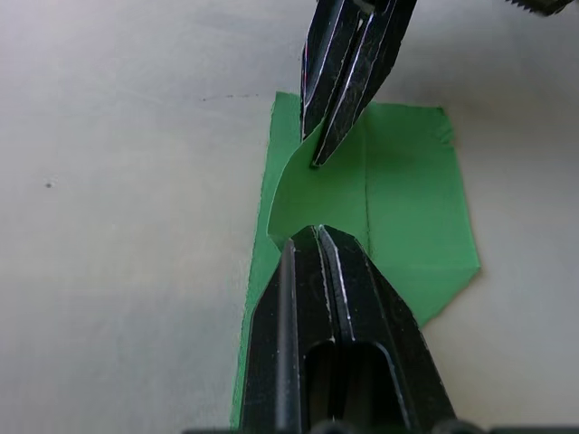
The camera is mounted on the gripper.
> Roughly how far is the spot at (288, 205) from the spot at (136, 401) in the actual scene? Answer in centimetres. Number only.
6.8
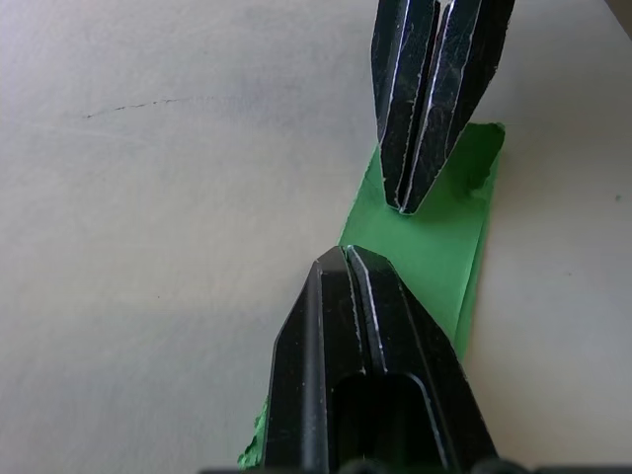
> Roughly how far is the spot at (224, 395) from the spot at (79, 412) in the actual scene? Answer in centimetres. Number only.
3.3
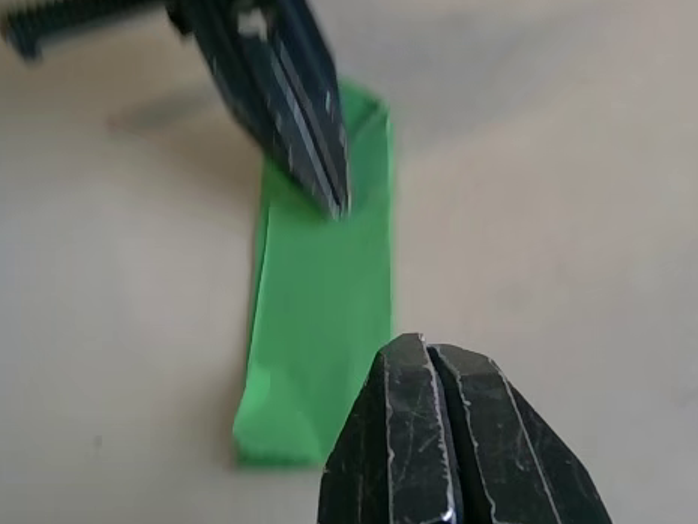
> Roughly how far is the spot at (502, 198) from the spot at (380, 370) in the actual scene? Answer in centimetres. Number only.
9.0
